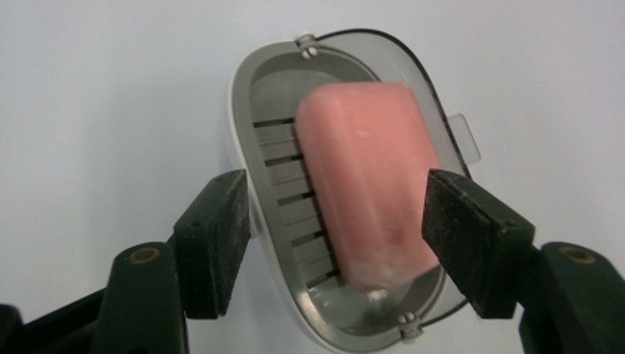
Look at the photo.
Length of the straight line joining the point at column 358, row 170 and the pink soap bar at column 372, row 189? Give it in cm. 0.9
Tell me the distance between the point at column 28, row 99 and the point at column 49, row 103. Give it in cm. 1.1
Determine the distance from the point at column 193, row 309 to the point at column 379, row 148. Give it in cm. 8.6
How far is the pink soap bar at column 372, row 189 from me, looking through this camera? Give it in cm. 11.7
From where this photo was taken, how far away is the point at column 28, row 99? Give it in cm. 17.3
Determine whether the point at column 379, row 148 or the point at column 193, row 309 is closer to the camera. point at column 193, row 309
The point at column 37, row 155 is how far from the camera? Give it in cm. 16.8
